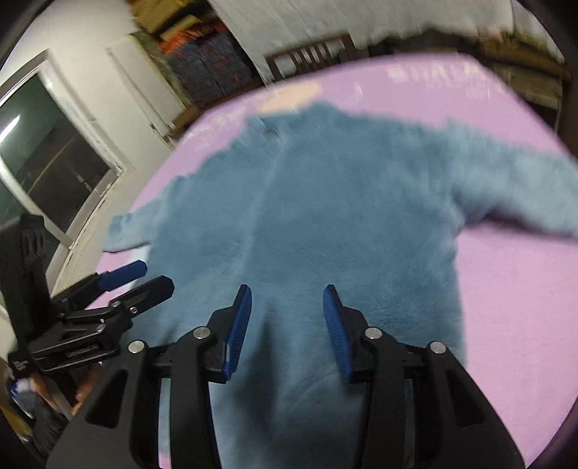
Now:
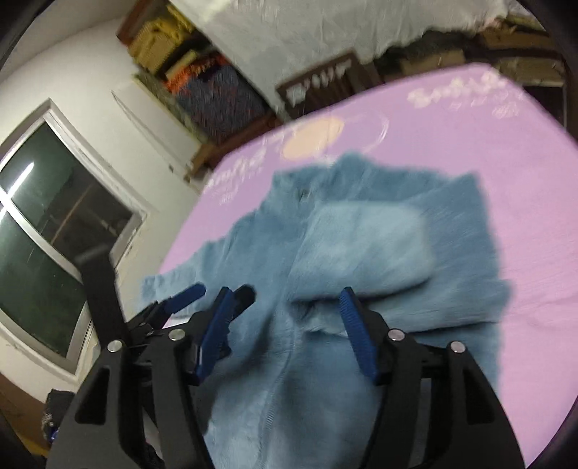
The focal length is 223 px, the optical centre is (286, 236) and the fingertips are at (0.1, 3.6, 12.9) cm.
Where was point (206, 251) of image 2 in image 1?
[175, 184]
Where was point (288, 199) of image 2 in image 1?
[257, 135]
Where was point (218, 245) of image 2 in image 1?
[187, 178]
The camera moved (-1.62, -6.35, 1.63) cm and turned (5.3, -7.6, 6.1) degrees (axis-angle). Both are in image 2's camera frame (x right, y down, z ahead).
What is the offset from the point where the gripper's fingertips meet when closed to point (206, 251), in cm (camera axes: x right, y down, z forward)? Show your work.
In image 1: (175, 184)
Lens distortion: too large to triangulate
Depth: about 36.0 cm
Right of the camera: about -13.4 cm
Down from the camera: about 2.5 cm
From the fingertips = (right, down, depth) - fingertips = (-13.4, 2.5, 36.0) - (0.1, 3.6, 12.9) = (-13.5, -1.1, 23.1) cm
Between the fingers? no
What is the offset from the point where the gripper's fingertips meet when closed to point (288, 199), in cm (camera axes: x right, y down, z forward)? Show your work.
In image 1: (257, 135)
Lens distortion: too large to triangulate
Depth: about 29.6 cm
Right of the camera: about 0.3 cm
Down from the camera: about -5.1 cm
From the fingertips = (right, down, depth) - fingertips = (0.3, -5.1, 29.6) - (0.1, 3.6, 12.9) = (0.2, -8.7, 16.7) cm
Between the fingers? no
